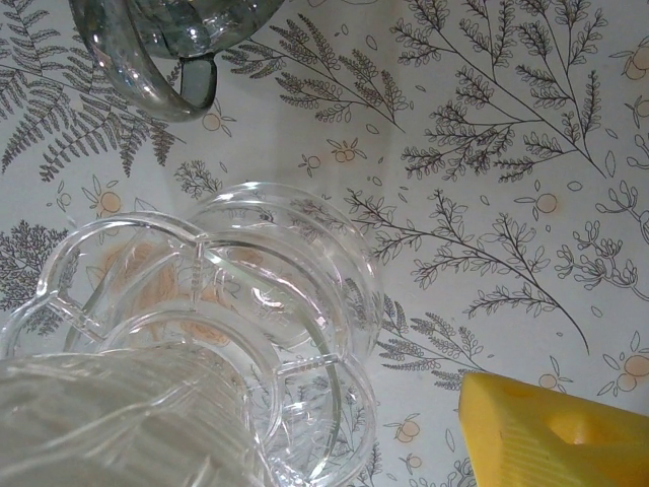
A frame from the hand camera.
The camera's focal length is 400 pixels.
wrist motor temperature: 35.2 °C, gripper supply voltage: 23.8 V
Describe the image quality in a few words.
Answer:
Slightly soft and grainy, with muted colours
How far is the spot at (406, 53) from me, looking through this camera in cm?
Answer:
17.3 cm
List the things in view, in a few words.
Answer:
Clear plastic scalloped piece, grey glass item with handle, yellow object, ribbed translucent object, plant-patterned surface
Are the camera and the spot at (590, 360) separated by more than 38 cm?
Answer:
no
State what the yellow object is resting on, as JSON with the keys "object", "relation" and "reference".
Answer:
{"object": "yellow object", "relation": "on", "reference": "plant-patterned surface"}
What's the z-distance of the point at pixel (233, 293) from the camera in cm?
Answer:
19.9 cm
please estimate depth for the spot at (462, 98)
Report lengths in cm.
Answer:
17.5 cm
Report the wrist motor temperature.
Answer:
35.2 °C
